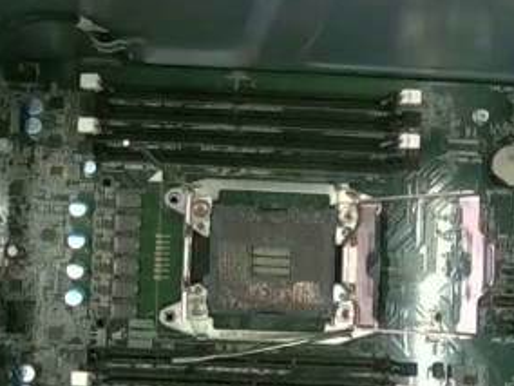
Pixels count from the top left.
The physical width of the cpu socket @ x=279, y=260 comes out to 0.090 m.
